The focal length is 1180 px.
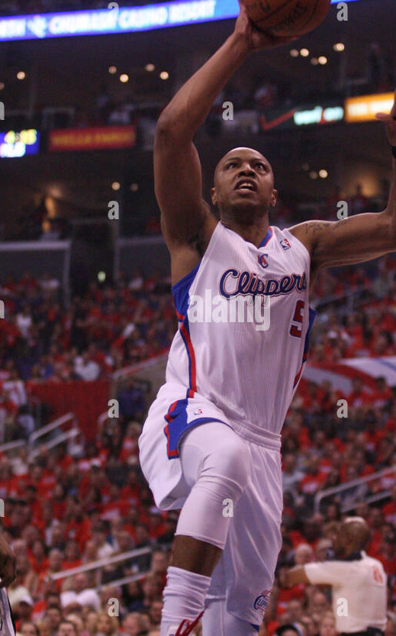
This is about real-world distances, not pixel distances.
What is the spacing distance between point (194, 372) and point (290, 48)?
86.3 ft

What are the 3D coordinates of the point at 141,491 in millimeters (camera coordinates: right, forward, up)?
(-737, 15382, -2261)

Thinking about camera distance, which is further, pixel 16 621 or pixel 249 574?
pixel 16 621

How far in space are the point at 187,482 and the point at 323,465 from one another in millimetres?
11088

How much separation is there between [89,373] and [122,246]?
27.3 feet

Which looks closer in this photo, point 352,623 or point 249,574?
point 249,574

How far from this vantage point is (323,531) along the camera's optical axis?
12.5 metres

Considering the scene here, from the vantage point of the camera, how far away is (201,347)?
4.23m

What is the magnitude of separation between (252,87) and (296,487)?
53.7ft

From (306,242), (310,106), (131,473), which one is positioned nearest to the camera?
(306,242)

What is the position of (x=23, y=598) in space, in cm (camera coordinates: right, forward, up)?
(-178, 1201, -285)

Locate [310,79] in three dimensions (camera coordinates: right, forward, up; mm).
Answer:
(2961, 31231, 6299)

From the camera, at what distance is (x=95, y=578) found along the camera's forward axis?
13017mm

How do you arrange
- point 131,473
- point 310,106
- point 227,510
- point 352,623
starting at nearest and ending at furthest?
point 227,510 → point 352,623 → point 131,473 → point 310,106

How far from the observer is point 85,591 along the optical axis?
1198 centimetres

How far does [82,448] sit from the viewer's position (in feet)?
61.8

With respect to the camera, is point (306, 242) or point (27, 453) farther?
point (27, 453)

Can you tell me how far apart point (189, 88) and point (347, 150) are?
25641 millimetres

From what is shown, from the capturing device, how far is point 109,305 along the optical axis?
2454cm

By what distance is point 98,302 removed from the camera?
24984mm

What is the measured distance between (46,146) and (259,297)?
25289mm

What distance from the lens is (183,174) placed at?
407 centimetres

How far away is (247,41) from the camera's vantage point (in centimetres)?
410
